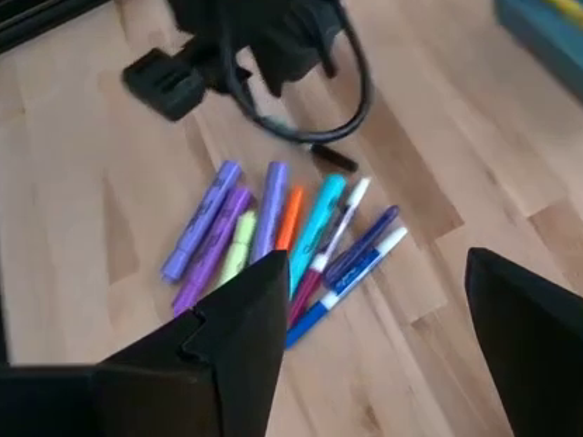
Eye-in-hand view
- Getting the orange marker near (292, 210) to the yellow marker near (576, 11) means moving it which way on screen, right or left?
= right
- If the gripper were moved 0.6 m forward, would its fingertips pass beyond the yellow marker near (576, 11)?
= Yes
- Which way does the orange marker near (292, 210) have to go in the picture to reach the yellow marker near (576, 11)? Up or down?
= up
